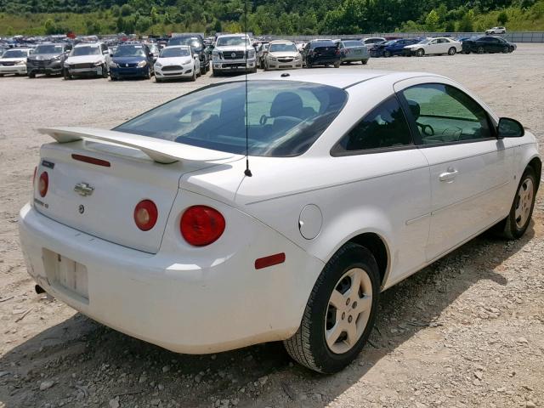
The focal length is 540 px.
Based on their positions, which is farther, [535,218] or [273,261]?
[535,218]

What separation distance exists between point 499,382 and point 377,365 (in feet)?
2.14

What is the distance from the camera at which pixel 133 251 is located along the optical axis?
2506 millimetres

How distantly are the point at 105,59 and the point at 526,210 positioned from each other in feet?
80.8

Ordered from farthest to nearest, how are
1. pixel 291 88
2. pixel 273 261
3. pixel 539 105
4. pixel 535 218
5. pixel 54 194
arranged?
pixel 539 105
pixel 535 218
pixel 291 88
pixel 54 194
pixel 273 261

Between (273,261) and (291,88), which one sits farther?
(291,88)

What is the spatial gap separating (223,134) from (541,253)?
125 inches

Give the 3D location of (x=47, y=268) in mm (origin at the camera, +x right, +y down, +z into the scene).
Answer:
(-1198, 342, 2871)

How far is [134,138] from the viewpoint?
276 cm

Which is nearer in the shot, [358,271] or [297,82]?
[358,271]

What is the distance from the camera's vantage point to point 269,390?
283cm

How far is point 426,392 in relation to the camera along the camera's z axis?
2.84 meters

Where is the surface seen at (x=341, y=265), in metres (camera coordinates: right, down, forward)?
(0.36, 0.32, 2.79)

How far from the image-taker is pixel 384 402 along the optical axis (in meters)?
2.76

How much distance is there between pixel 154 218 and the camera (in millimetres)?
2475

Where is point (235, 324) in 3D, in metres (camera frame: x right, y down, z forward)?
(-0.16, 0.55, 2.45)

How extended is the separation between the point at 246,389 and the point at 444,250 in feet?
5.80

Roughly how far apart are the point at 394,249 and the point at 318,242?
2.44ft

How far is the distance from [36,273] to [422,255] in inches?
91.9

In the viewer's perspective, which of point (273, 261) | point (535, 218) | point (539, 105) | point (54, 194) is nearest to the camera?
point (273, 261)

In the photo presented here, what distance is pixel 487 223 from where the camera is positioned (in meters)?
4.34

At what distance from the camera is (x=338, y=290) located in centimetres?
293

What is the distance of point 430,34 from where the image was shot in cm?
7288
